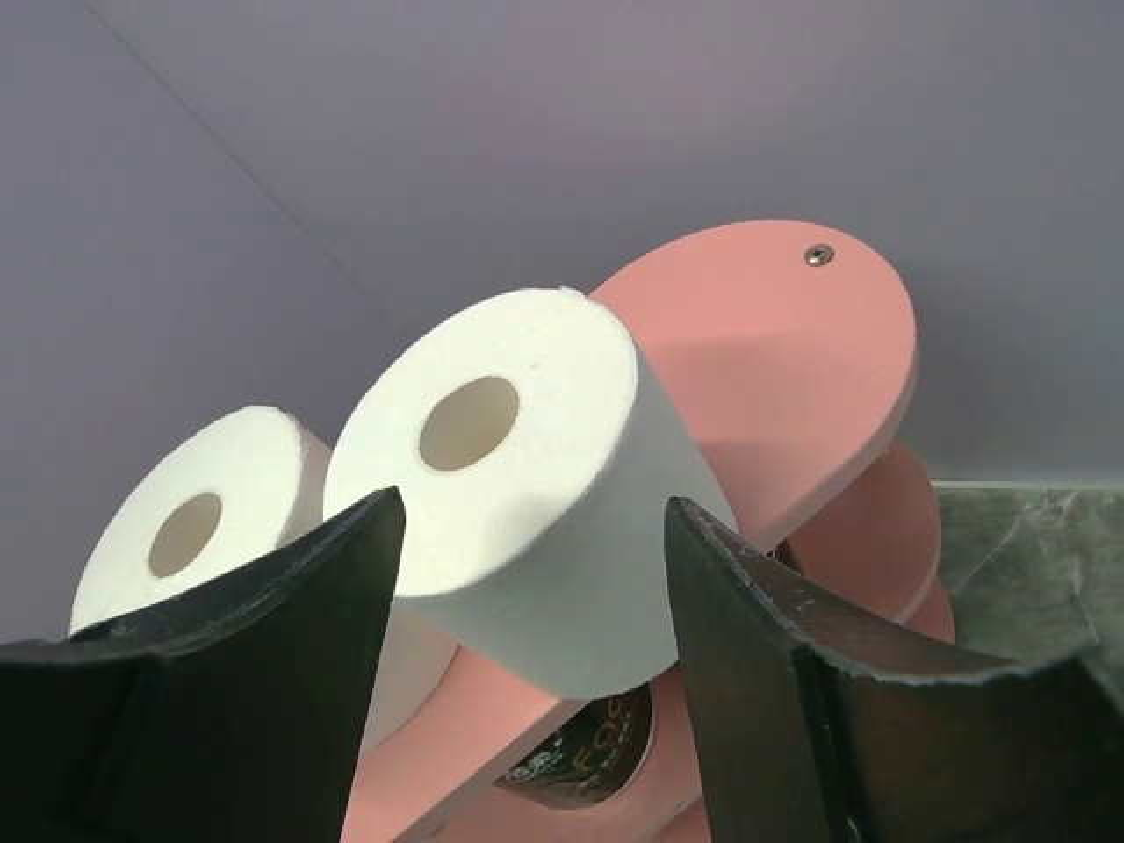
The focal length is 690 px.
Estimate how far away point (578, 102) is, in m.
0.39
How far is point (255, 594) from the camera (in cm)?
8.8
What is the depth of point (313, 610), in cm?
9.7
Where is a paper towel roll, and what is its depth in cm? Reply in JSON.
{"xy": [536, 448], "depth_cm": 18.8}
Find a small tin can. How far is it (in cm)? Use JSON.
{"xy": [587, 763], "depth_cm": 34.7}
